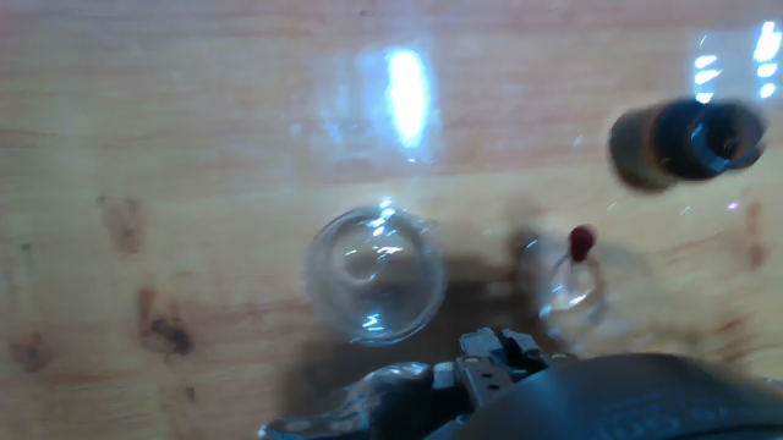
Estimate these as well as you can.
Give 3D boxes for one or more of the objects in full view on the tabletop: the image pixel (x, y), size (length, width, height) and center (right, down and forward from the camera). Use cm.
dark glass bottle: [660, 147], [5.1, 4.9, 10.0], [18.2, -4.7, 36.0] cm
clear bottle with red cap: [593, 298], [11.5, 8.5, 2.2], [15.1, 5.9, 40.7] cm

